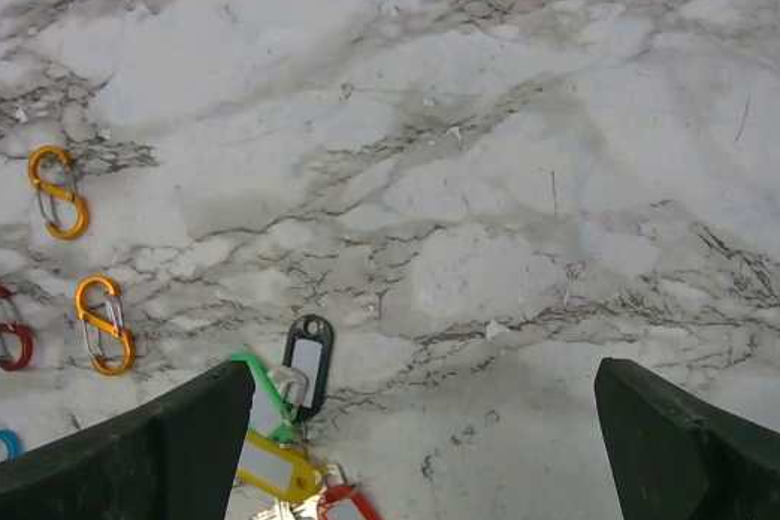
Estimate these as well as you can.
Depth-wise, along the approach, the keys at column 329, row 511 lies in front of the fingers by 11 millimetres.
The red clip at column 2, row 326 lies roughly 264 millimetres from the fingertips.
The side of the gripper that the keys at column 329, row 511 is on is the left.
